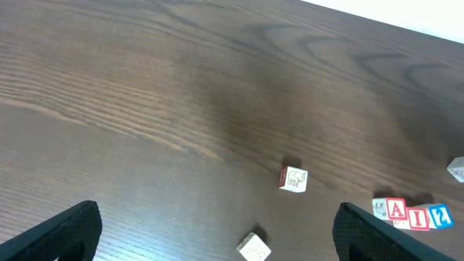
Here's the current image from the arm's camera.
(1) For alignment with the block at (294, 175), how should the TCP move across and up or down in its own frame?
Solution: It's 113 millimeters to the right and 153 millimeters down.
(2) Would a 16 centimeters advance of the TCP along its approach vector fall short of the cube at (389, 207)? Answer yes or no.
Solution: yes
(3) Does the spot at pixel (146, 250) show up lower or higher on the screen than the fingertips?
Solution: In the photo, the spot at pixel (146, 250) appears lower than the fingertips.
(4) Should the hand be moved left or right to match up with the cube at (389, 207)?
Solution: It's right for the cube at (389, 207).
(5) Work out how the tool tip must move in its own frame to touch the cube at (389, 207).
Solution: The hand-frame displacement from the fingertips to the cube at (389, 207) is 251 millimeters to the right, 192 millimeters down and 202 millimeters forward.
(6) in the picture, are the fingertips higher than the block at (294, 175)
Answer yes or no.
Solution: No.
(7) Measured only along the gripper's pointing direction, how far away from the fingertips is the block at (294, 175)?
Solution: Looks like 223 millimeters.
